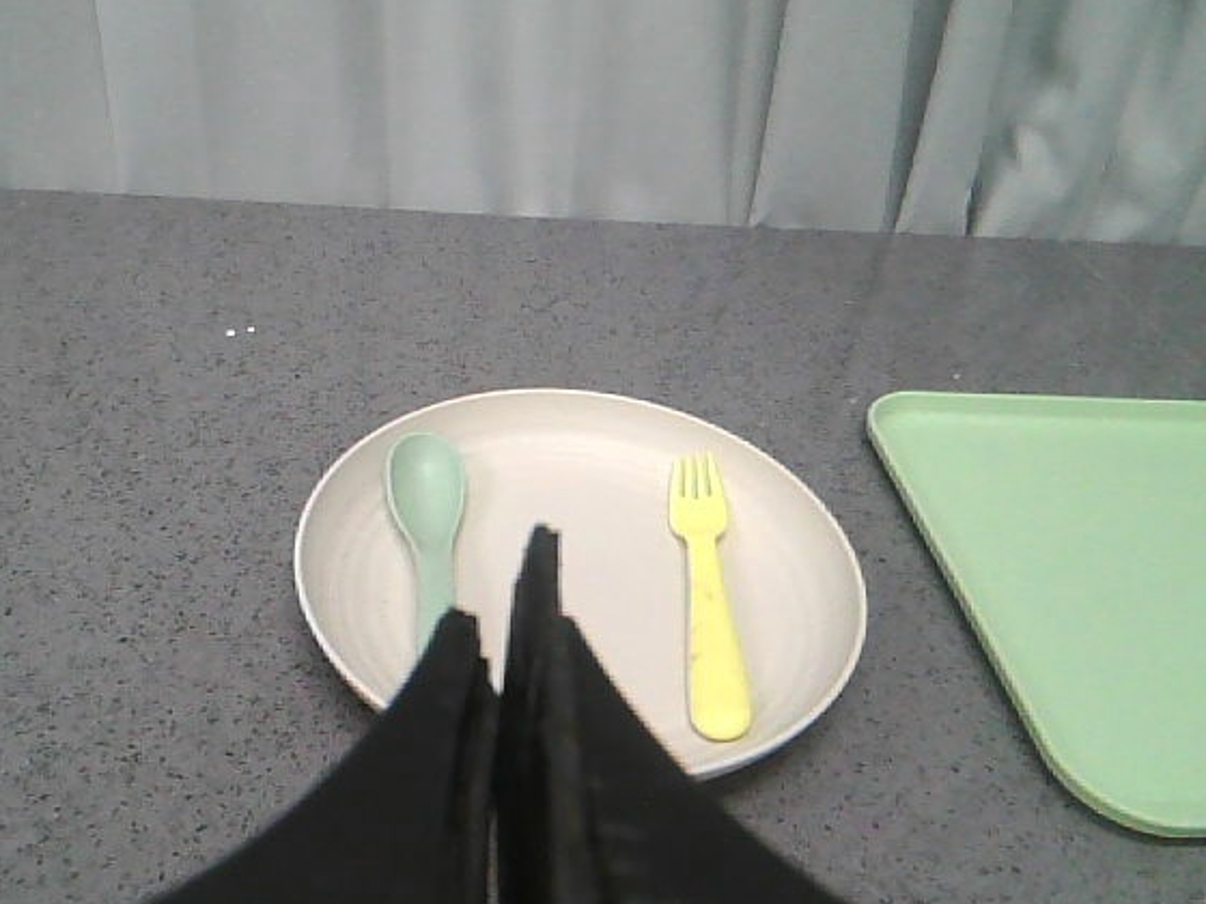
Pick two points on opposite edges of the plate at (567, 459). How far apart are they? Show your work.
Physical size ≈ 22.3 cm
Opposite edges: (303, 510), (864, 629)
Size in the image = √((864 - 303)² + (629 - 510)²) = 573 px
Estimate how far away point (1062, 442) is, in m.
0.558
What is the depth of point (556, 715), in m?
0.095
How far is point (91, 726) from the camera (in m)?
0.374
